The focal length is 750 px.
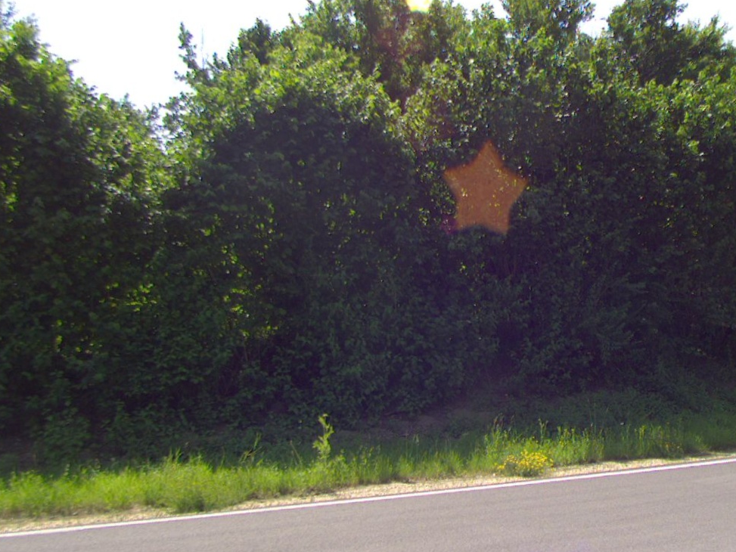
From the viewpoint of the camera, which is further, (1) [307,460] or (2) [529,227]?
(2) [529,227]

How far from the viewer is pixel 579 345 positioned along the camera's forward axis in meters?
15.9

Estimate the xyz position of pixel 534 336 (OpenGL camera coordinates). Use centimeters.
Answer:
(341, -119, -1508)

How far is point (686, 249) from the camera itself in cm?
1581

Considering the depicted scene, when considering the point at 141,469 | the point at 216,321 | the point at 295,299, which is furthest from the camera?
the point at 295,299

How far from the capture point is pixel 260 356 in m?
14.3

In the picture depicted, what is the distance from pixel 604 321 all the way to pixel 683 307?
300 centimetres

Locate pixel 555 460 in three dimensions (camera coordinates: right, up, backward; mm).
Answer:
(2519, -2384, -9753)

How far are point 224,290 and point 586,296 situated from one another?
7415 millimetres

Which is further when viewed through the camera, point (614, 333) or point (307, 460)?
point (614, 333)

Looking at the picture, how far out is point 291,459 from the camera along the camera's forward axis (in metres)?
9.80

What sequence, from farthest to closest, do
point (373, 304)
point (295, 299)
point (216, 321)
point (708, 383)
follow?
1. point (708, 383)
2. point (295, 299)
3. point (373, 304)
4. point (216, 321)

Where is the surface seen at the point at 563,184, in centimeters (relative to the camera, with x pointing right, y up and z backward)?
(391, 176, -1477)

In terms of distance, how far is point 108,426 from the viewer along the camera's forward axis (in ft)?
39.3

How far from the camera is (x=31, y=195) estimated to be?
1229 cm

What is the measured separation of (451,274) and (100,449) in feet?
21.1

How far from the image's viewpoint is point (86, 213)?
1231cm

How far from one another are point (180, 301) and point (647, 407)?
8684 mm

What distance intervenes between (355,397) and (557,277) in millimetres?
4818

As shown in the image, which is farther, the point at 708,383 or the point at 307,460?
the point at 708,383

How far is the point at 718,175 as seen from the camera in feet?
53.6

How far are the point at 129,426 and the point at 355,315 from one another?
13.1 ft

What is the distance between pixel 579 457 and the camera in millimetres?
9919
